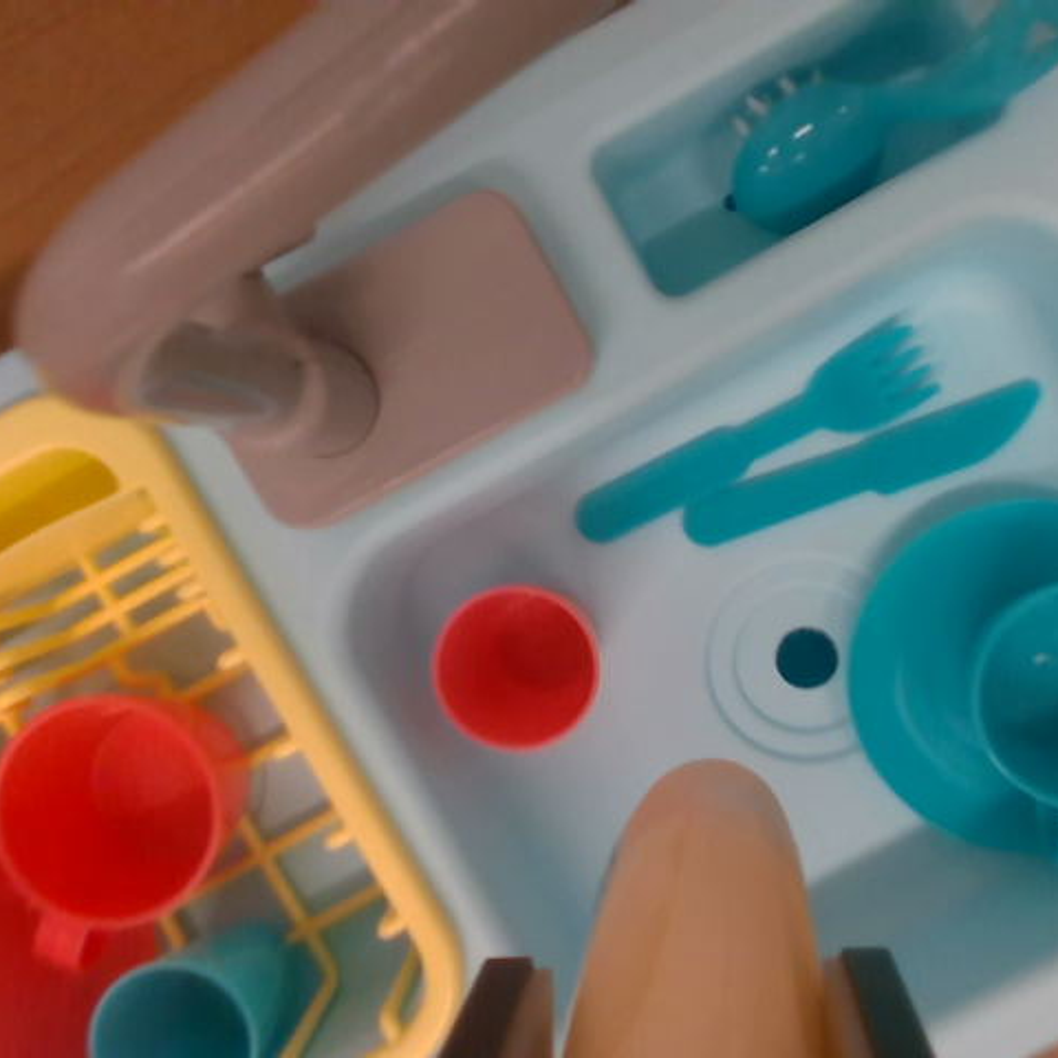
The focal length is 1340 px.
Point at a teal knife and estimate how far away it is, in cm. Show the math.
Location: (920, 450)
Opposite edges: (689, 533), (1031, 410)
Apparent size = sqrt((1031 - 689)^2 + (533 - 410)^2) = 363 px
True size: about 10.1 cm
Depth = focal length * true size / apparent size = 1340 * 10.1 / 363 = 37.3 cm
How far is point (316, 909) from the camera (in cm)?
38.3
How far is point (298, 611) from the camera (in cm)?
32.0
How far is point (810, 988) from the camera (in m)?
0.13
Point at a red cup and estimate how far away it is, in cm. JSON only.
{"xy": [117, 792], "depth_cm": 37.5}
